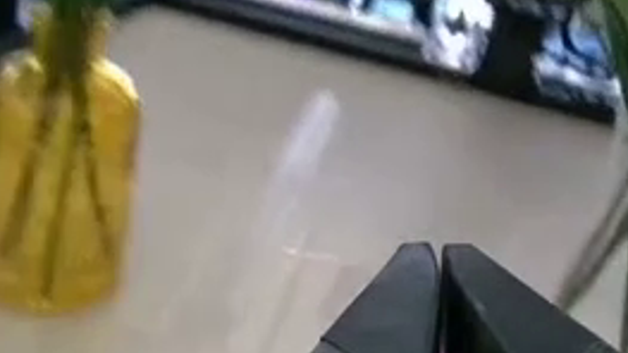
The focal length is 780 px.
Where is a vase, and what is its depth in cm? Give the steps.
Location: (63, 103)
Opposite edges: (55, 314), (68, 21)
Apparent span = √((68 - 55)² + (314 - 21)²) = 293 px
Real span ≈ 13.1 cm
Depth = focal length × real span / apparent span = 780 × 13.1 / 293 = 34.9 cm
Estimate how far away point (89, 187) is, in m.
0.337
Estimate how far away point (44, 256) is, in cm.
33.7
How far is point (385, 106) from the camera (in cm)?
69.2
